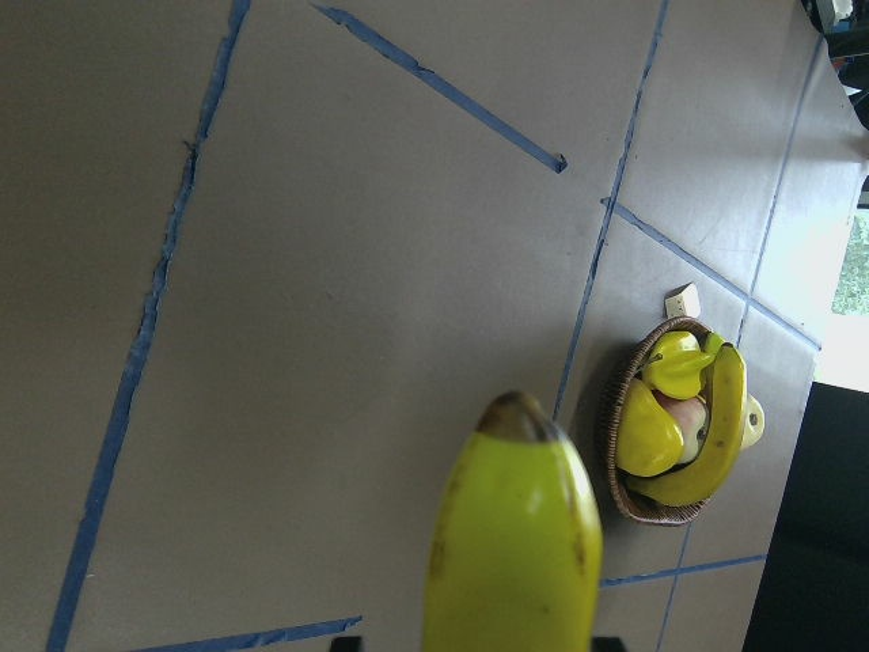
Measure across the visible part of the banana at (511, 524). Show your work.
Actual size ≈ 3.7 cm
Opposite edges: (438, 520), (601, 530)
Apparent size = √((601 - 438)² + (530 - 520)²) = 163 px
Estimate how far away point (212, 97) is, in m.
0.337
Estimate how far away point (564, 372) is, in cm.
60.6
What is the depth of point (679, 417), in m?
0.647
